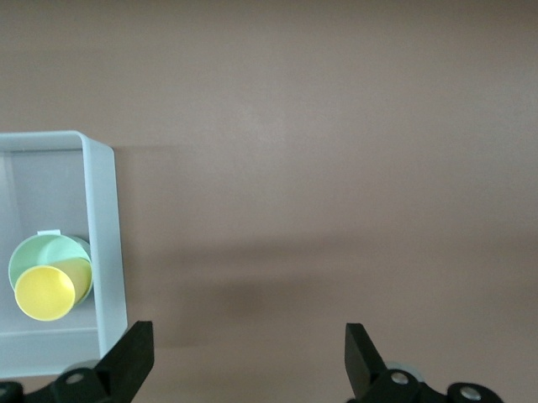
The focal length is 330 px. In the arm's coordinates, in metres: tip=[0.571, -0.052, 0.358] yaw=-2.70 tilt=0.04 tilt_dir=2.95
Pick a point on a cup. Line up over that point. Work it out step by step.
Cup: at (51, 289)
Going straight down, the gripper lands at: (258, 218)
Offset right in the picture ≈ -0.285 m
Offset up in the picture ≈ -0.078 m
Picture right, in the arm's axes = (cos(yaw), sin(yaw)) = (cos(-2.70), sin(-2.70)) = (-0.904, -0.427)
Picture up, in the arm's axes = (-sin(yaw), cos(yaw)) = (0.427, -0.904)
Move = offset right × picture right + offset up × picture up = -0.285 × (-0.904, -0.427) + (-0.078) × (0.427, -0.904) = (0.224, 0.192) m
New position = tip + move = (0.571, -0.052) + (0.224, 0.192) = (0.795, 0.140) m
Distance to move = √(0.224² + 0.192²) = 0.295 m
Lined up already (within 0.02 m)? 0.295 ≥ 0.02, so no
